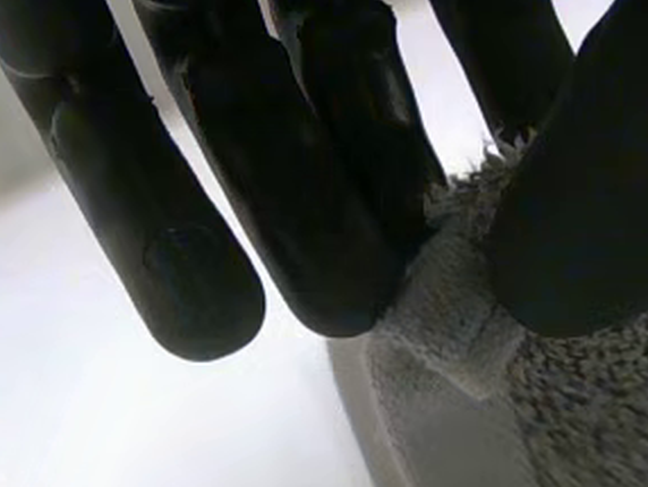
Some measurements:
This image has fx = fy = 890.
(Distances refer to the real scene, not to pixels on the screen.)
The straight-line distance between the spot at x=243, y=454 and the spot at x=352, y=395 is 1.9in.
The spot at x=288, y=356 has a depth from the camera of 15.3in.
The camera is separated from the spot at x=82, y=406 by 16.8in.
